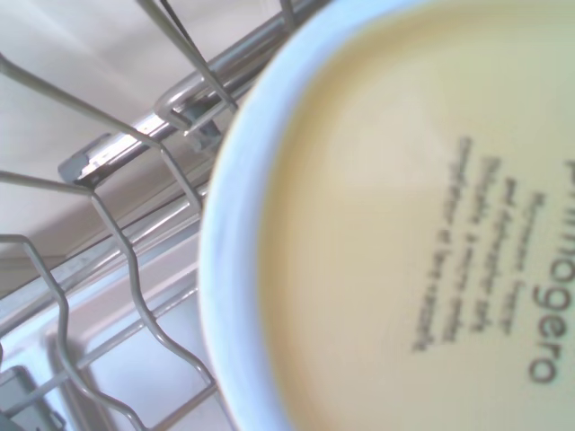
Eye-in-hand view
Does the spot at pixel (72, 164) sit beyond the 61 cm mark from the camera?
no
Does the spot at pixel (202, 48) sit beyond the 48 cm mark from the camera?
no
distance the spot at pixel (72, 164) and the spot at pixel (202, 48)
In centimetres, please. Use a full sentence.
The direct distance between the spot at pixel (72, 164) and the spot at pixel (202, 48) works out to 15.6 cm.
